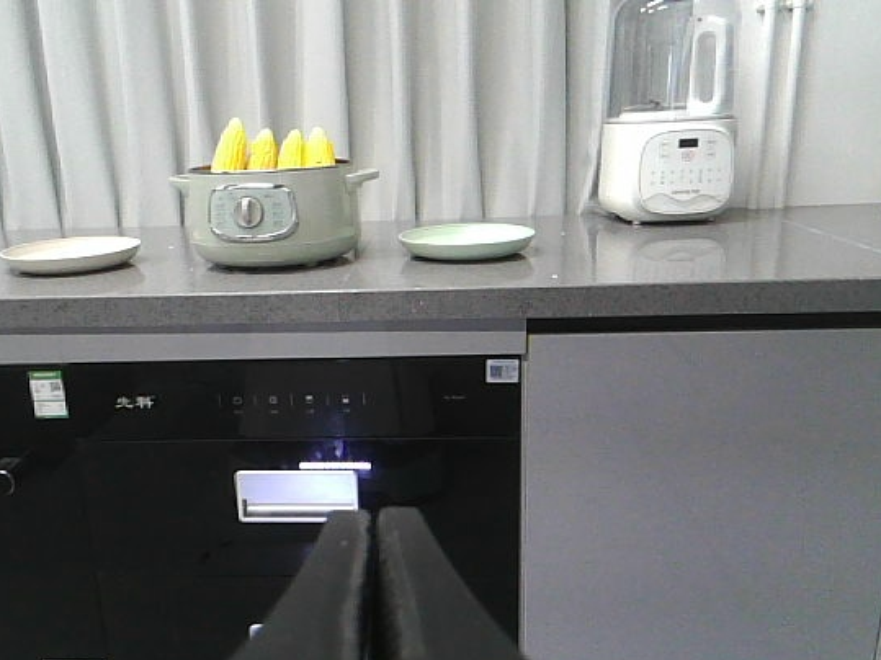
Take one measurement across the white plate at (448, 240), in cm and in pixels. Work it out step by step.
Physical span ≈ 17.7 cm
Edges: (401, 240), (530, 240)
Span in pixels = 530 − 401 = 129 px
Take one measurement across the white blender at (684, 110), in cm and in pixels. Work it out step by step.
Physical span ≈ 21.6 cm
Edges: (608, 110), (730, 111)
Span in pixels = √((730 − 608)² + (111 − 110)²) = 122 px
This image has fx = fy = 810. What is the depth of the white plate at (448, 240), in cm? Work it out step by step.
Distance from the camera = focal length × physical span ÷ span in pixels = 810 × 17.7 ÷ 129 = 111.1 cm
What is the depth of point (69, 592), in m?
1.153
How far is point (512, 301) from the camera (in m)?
0.961
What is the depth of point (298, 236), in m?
1.073
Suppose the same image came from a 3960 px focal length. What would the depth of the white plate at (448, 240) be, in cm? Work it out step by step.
Distance from the camera = focal length × physical span ÷ span in pixels = 3960 × 17.7 ÷ 129 = 543.3 cm
